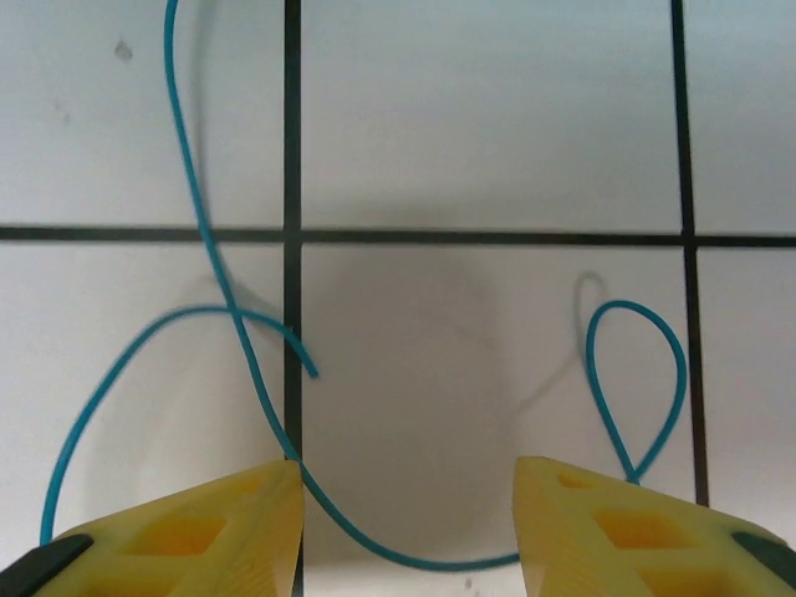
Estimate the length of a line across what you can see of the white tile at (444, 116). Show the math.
True size ≈ 9.4 cm
Edges: (305, 116), (673, 116)
Size in the image = 673 - 305 = 368 px
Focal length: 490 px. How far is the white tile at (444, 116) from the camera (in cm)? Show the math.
Distance from the camera = focal length × true size / size in the image = 490 × 9.4 / 368 = 12.5 cm
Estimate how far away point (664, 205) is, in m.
0.12
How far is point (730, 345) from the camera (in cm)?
12.5
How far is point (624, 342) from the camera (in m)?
0.12
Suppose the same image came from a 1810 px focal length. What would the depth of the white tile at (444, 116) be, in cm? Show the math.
Distance from the camera = focal length × true size / size in the image = 1810 × 9.4 / 368 = 46.2 cm
